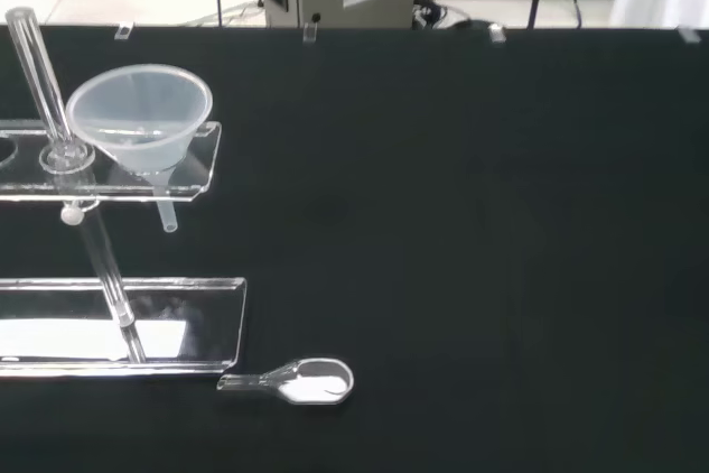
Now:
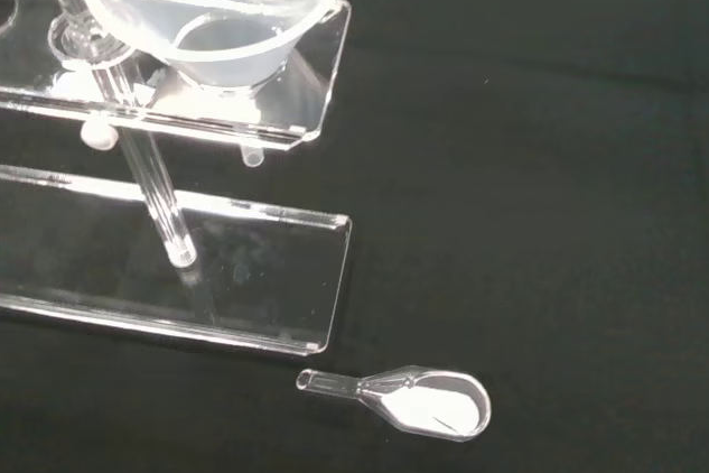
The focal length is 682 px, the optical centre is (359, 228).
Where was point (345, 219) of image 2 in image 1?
[242, 279]
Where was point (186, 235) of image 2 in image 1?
[125, 302]
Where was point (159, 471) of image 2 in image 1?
[122, 460]
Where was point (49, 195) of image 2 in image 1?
[17, 295]
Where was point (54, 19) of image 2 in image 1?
[42, 149]
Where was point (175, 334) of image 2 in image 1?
[125, 374]
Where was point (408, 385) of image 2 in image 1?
[295, 374]
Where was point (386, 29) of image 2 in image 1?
[259, 156]
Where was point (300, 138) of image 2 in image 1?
[198, 191]
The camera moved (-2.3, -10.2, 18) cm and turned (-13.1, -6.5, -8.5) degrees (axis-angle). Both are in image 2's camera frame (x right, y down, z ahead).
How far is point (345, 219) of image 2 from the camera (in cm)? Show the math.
In image 1: (242, 279)
Lens distortion: small
Corrected for the turn = (242, 279) rotated by (13.1, 6.5, 8.5) degrees = (325, 111)
Disparity in y = 111 − 219 = -108 px
Pixels from centre = 111 − 228 = -117 px
Depth = (focal length × move down − pixels from centre × move ahead) / disparity = (682 × (-10.2) − (-117) × 18) / (-108) = (-6956.4 − (-2106)) / (-108) = -4850.4 / (-108) = 44.9 cm
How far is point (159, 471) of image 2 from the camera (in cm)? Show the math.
In image 1: (122, 460)
Lens distortion: small
Corrected for the turn = (122, 460) rotated by (13.1, 6.5, 8.5) degrees = (196, 263)
Disparity in y = 263 − 471 = -208 px
Pixels from centre = 263 − 228 = 35 px
Depth = (focal length × move down − pixels from centre × move ahead) / disparity = (682 × (-10.2) − 35 × 18) / (-208) = (-6956.4 − 630) / (-208) = -7586.4 / (-208) = 36.5 cm
